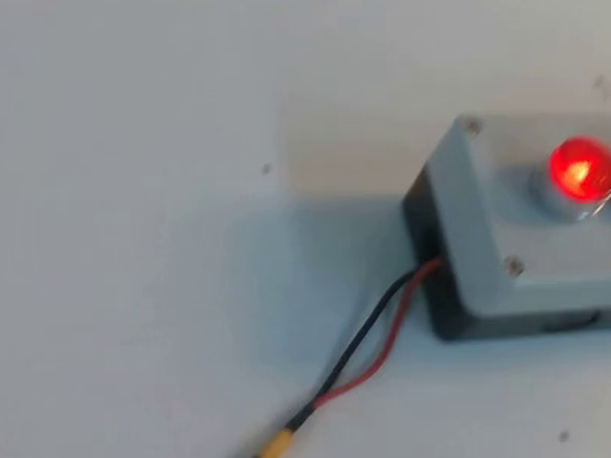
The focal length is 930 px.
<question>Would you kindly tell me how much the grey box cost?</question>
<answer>I'm sorry, but I can't tell its price from the photo.</answer>
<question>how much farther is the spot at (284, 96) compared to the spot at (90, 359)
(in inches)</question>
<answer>Around 2.6 inches</answer>
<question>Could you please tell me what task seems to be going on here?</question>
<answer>The robot may be approaching a small box with a lit red dome, perhaps to press it, though the photo doesn't make this certain.</answer>
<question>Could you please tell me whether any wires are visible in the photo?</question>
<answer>Yes, there are.</answer>
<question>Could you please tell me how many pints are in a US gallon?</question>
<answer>Eight pints.</answer>
